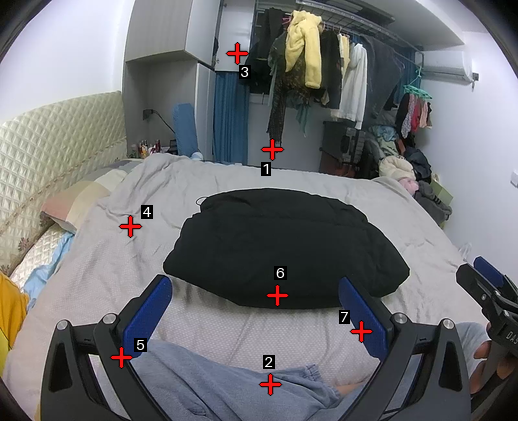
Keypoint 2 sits 23.6 centimetres from the camera.
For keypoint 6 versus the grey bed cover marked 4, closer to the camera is keypoint 6.
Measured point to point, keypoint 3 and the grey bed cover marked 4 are 220.1 centimetres apart.
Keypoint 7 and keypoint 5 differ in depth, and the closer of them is keypoint 5.
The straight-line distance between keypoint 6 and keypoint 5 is 32.8 centimetres.
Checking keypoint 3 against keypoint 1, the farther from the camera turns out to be keypoint 1.
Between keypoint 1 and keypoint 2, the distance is 256.3 centimetres.
